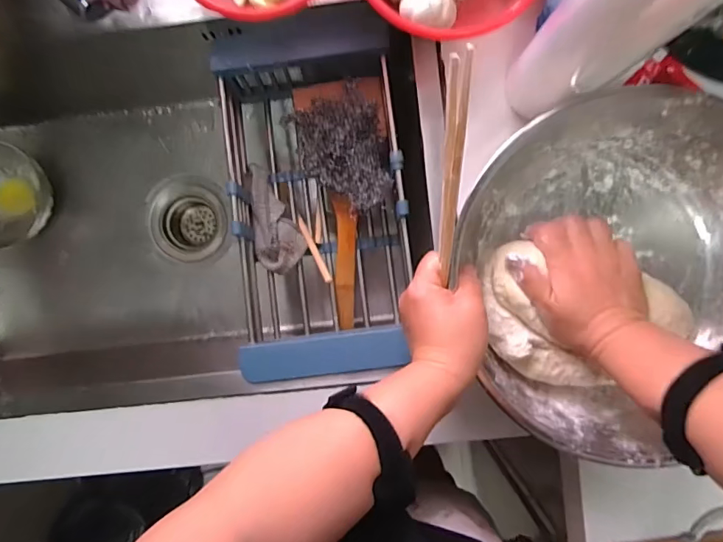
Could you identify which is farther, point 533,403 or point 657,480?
point 657,480

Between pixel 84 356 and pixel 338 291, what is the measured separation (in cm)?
37.0

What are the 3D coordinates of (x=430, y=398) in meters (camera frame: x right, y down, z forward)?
(0.049, 0.091, 0.337)

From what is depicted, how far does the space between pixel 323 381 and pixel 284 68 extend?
35.4 cm

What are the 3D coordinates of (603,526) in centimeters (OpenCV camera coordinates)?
(24.0, 25.5, 47.6)

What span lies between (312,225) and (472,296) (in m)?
0.24

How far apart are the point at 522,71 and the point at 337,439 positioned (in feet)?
1.16

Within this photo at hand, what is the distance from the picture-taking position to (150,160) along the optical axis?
64.7 cm

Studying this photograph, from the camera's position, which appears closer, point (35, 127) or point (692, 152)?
point (692, 152)

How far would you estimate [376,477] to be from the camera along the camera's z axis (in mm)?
300

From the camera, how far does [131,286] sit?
633 mm

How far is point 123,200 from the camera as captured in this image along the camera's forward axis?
64.2 cm

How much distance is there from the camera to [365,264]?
0.56m

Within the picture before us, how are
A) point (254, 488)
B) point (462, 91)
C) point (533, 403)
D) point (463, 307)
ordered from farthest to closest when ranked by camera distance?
point (533, 403), point (463, 307), point (462, 91), point (254, 488)

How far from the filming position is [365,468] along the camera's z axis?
0.940ft

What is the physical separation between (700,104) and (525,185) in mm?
145

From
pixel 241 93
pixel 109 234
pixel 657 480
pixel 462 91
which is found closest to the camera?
pixel 462 91

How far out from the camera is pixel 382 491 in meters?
0.31

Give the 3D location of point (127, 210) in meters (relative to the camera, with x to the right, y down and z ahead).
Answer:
(-0.327, -0.085, 0.641)

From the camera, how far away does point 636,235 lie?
47.6cm

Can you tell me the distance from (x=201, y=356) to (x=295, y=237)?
24.3 centimetres

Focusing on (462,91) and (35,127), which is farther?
(35,127)

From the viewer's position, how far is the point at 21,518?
2.331ft
